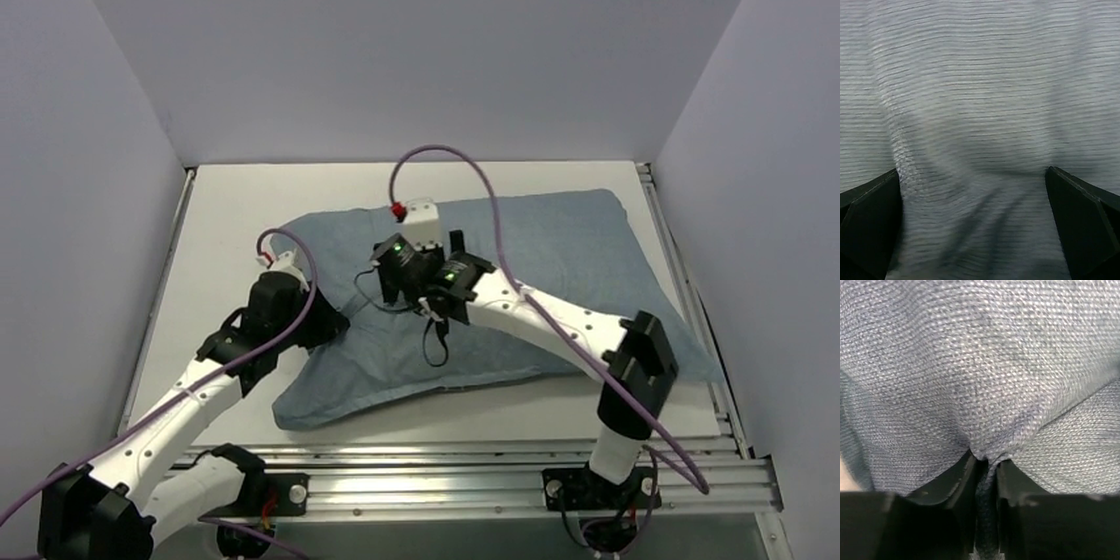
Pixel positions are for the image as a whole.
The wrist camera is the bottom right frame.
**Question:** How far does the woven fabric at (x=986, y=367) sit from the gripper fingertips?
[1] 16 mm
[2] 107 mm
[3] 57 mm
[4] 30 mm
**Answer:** [3]

